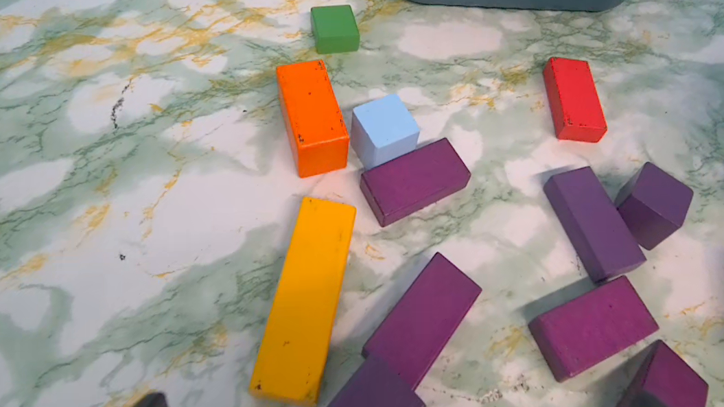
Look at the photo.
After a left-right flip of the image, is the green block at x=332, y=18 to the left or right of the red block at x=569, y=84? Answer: Right
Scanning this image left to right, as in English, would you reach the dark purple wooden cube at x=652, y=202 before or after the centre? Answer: After
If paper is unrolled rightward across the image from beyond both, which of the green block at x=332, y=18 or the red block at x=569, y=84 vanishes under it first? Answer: The green block
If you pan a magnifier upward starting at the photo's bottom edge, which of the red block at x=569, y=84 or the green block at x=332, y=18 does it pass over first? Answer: The red block
